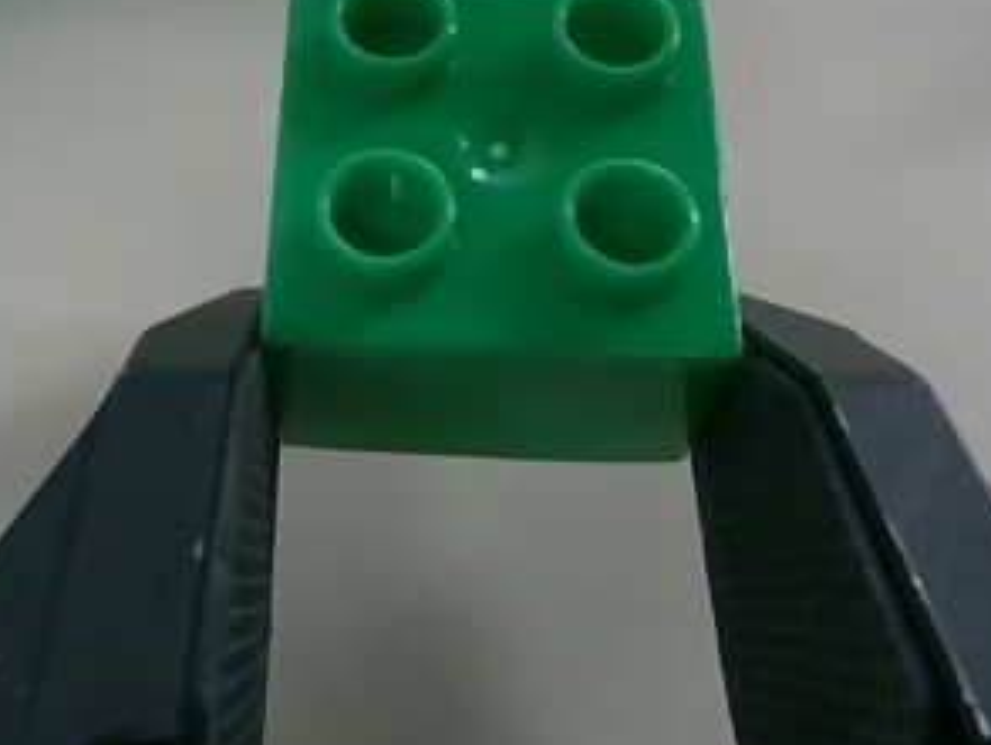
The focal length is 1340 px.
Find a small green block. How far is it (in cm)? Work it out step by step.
Location: (490, 187)
Edge pixels: (275, 206), (726, 226)
Apparent size = sqrt((726 - 275)^2 + (226 - 206)^2) = 451 px
Actual size: about 3.1 cm
Distance from the camera = focal length * actual size / apparent size = 1340 * 3.1 / 451 = 9.2 cm
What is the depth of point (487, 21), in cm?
10.0
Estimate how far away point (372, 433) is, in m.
0.10
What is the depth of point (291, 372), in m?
0.09
